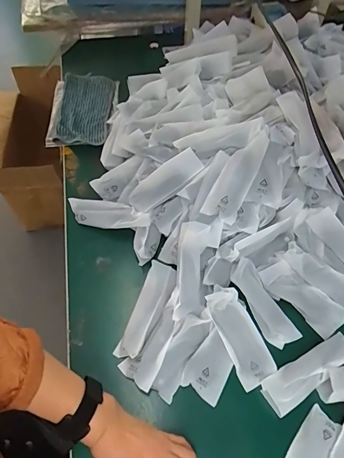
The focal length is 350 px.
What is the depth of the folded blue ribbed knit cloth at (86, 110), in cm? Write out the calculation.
Endpoints: (89, 73), (90, 145)
True size ≈ 16.3 cm
Apparent size = sqrt((90 - 89)^2 + (145 - 73)^2) = 72 px
Depth = focal length * true size / apparent size = 350 * 16.3 / 72 = 79.2 cm
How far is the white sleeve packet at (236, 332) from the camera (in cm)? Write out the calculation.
Endpoints: (214, 286), (261, 381)
True size ≈ 15.5 cm
Apparent size = sqrt((261 - 214)^2 + (381 - 286)^2) = 106 px
Depth = focal length * true size / apparent size = 350 * 15.5 / 106 = 51.2 cm
